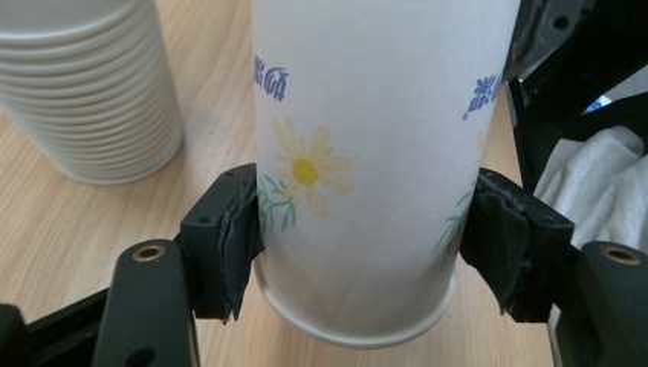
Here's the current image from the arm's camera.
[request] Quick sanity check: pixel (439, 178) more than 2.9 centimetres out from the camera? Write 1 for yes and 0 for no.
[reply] 1
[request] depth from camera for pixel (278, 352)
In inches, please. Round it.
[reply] 6 inches
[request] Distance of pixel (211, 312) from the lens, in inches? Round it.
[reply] 3 inches
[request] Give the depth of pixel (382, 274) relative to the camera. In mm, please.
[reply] 78 millimetres
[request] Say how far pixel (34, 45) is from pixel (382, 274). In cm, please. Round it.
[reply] 13 centimetres
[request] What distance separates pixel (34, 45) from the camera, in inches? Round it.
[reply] 4 inches
